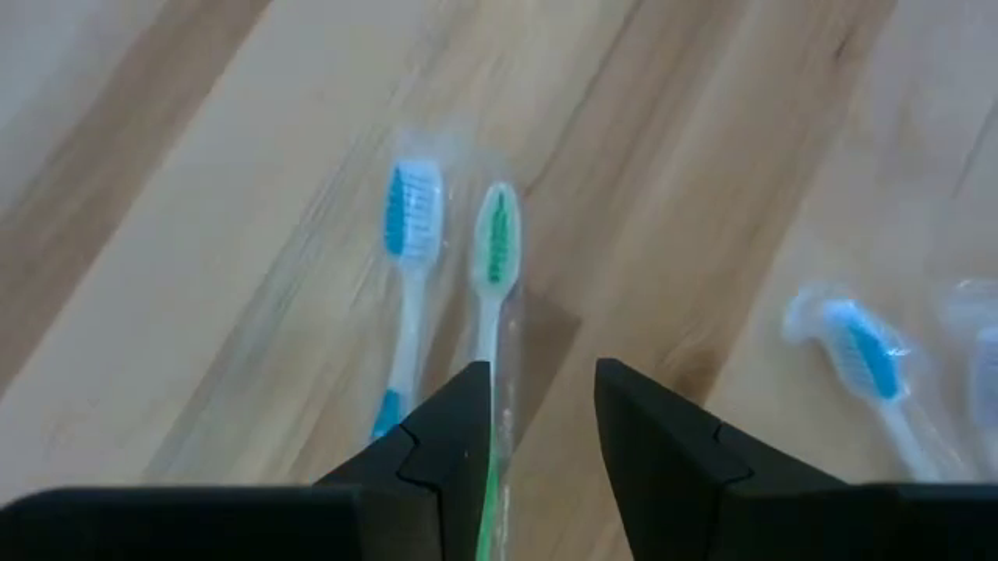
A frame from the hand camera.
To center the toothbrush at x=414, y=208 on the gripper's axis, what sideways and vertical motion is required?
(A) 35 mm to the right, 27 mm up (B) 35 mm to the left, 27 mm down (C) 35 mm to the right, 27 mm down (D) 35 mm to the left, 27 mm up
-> D
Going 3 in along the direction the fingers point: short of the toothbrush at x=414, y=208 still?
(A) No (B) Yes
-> A
